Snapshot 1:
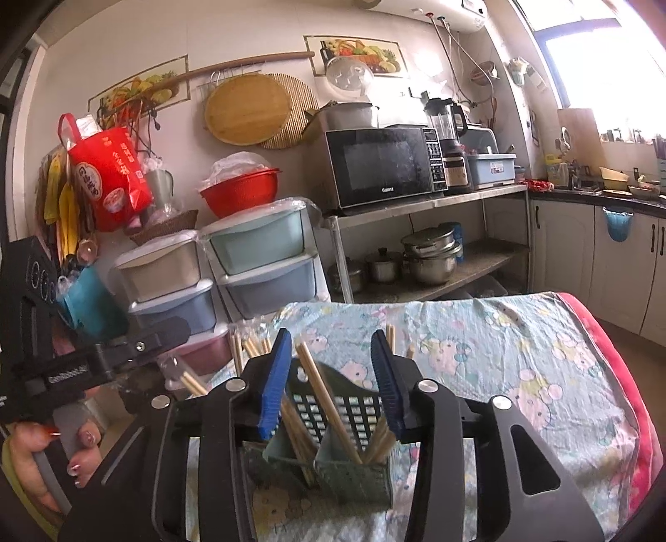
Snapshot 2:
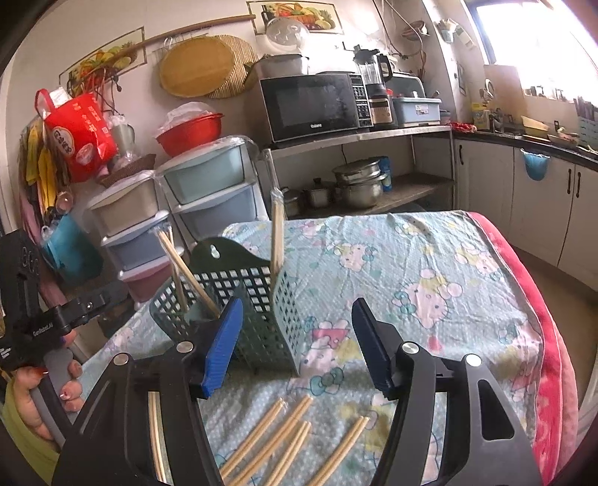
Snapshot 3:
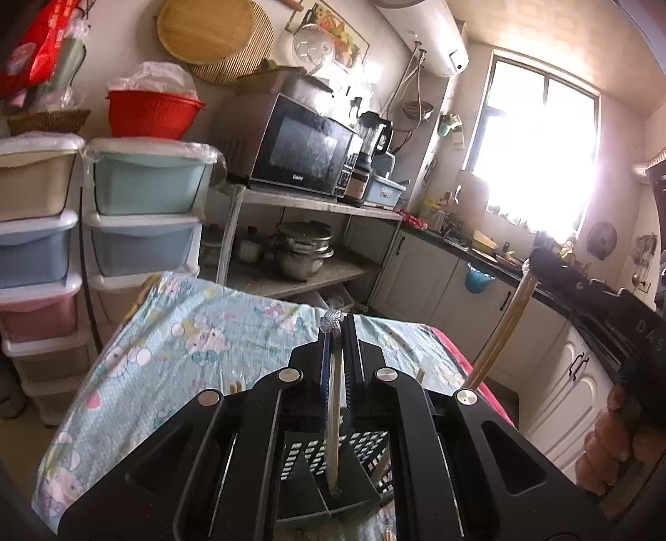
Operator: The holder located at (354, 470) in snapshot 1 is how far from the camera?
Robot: Looks like 165 millimeters.
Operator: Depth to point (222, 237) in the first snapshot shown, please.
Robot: It's roughly 708 millimeters from the lens.
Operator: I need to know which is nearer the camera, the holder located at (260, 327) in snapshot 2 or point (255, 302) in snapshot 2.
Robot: the holder located at (260, 327) in snapshot 2
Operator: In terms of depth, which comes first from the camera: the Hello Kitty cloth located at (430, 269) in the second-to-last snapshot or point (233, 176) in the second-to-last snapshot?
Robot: The Hello Kitty cloth located at (430, 269) in the second-to-last snapshot is nearer.
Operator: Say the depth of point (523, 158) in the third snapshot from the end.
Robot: About 1190 millimeters.
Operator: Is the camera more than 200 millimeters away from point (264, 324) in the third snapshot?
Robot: yes
